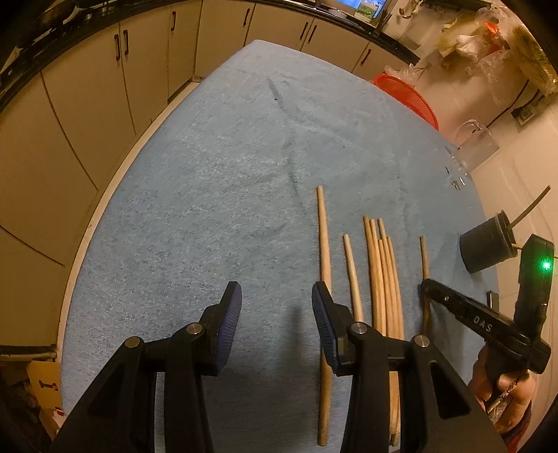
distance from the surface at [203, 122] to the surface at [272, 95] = 11.9 centimetres.
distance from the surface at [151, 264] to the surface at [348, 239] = 16.9 centimetres.
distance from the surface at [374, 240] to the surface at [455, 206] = 27.6 centimetres.
